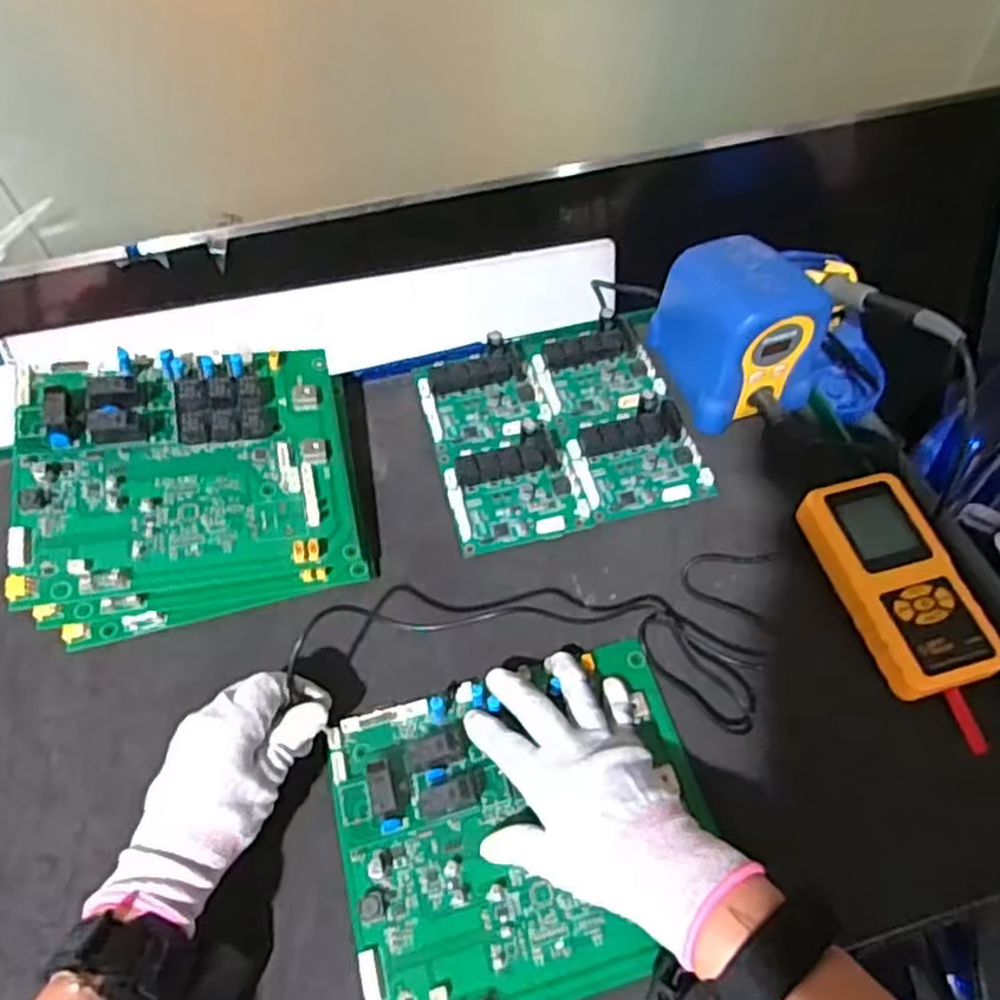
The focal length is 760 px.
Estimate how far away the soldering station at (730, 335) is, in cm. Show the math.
Opposite edges: (721, 237), (721, 432)
Real size ≈ 14.5 cm
Apparent size = 432 − 237 = 195 px
Depth = focal length × real size ÷ apparent size = 760 × 14.5 ÷ 195 = 56.5 cm
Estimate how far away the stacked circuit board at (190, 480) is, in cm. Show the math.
Opposite edges: (9, 499), (374, 499)
Real size ≈ 24.6 cm
Apparent size = 374 − 9 = 365 px
Depth = focal length × real size ÷ apparent size = 760 × 24.6 ÷ 365 = 51.2 cm
